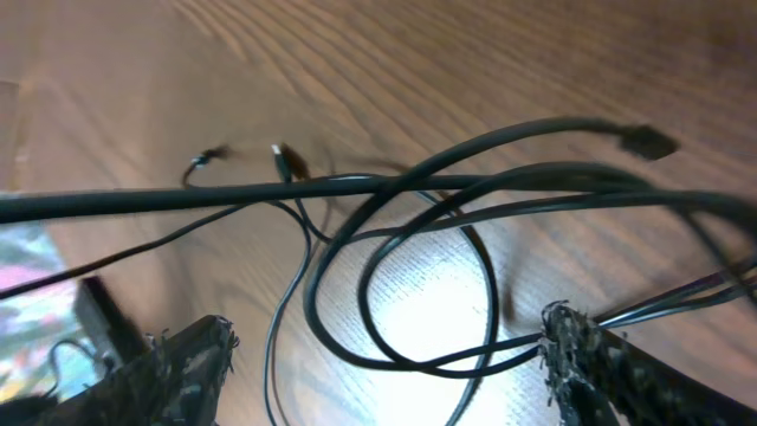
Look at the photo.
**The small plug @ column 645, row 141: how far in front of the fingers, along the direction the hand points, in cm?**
12.1 cm

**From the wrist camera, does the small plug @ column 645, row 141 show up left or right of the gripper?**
right

